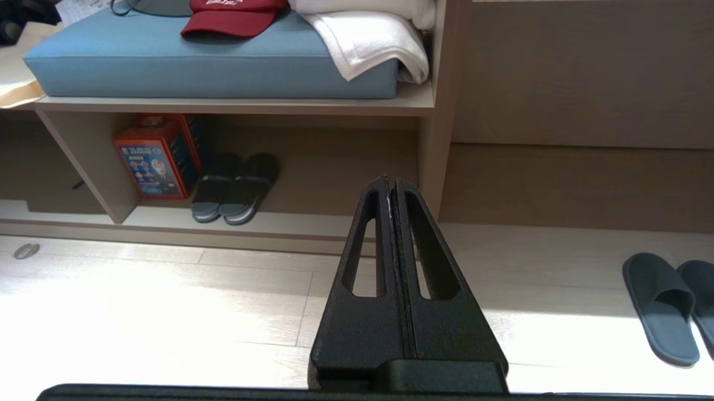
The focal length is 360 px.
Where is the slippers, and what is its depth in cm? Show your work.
Pixel: (664, 303)
Endpoints: (644, 252), (690, 365)
Apparent span = √((690 − 644)² + (365 − 252)²) = 122 px
Actual span ≈ 26.2 cm
Depth = focal length × actual span / apparent span = 360 × 26.2 / 122 = 77.3 cm
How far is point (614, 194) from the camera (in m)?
1.07
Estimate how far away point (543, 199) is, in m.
1.07
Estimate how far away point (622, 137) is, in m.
1.20
